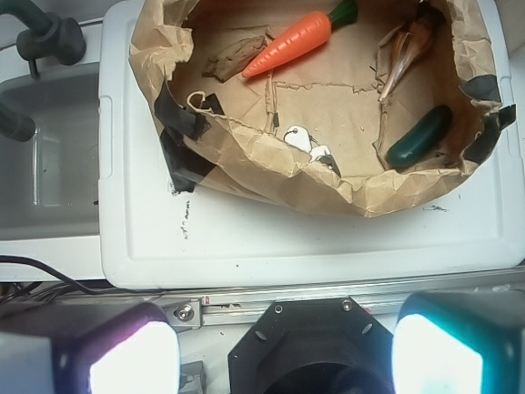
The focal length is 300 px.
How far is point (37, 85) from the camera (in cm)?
30.6
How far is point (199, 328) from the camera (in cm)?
28.3
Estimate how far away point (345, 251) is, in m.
0.281
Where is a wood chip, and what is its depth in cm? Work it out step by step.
Position in the image: (235, 54)
Edge pixels: (205, 76), (268, 36)
Size in the image = √((268 − 205)² + (76 − 36)²) = 75 px
Physical size ≈ 7.5 cm
Depth = focal length × physical size ÷ size in the image = 300 × 7.5 ÷ 75 = 30.0 cm
